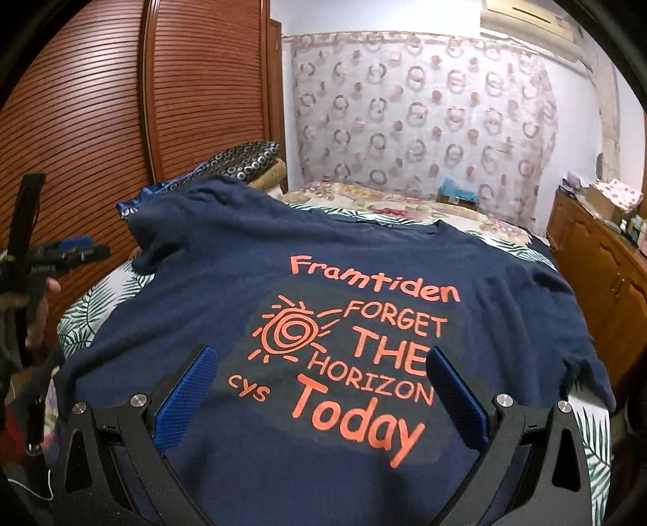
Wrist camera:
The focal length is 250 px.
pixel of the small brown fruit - no small brown fruit in view
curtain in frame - yes
